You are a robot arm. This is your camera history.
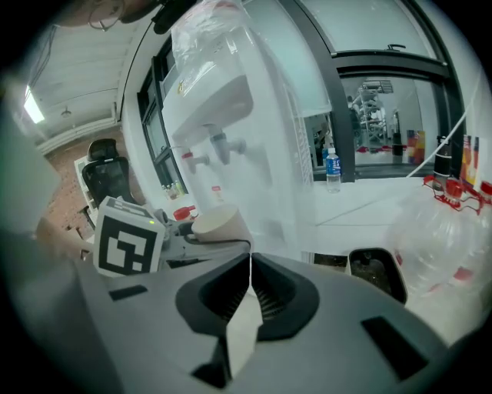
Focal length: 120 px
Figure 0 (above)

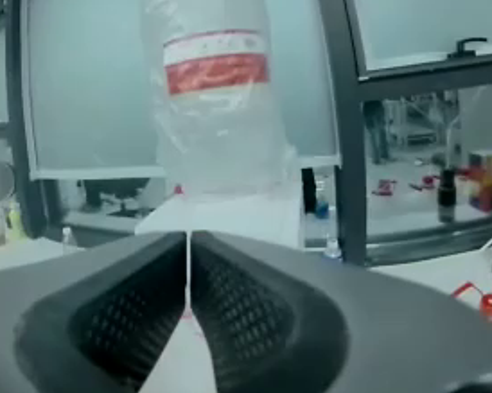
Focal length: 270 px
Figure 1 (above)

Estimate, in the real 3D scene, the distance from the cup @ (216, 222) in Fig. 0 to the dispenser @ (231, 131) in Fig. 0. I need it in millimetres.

About 156 mm.

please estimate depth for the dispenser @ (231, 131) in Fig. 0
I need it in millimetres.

About 191 mm.

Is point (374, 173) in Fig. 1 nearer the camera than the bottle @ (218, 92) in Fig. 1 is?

No.

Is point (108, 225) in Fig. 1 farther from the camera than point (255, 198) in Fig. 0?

Yes.

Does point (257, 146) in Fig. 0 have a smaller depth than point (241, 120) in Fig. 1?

Yes.

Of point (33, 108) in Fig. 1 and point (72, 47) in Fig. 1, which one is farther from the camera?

Point (33, 108) in Fig. 1.

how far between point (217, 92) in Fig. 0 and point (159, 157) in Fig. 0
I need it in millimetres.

About 2045 mm.

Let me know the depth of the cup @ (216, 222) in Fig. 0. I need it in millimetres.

About 160 mm.

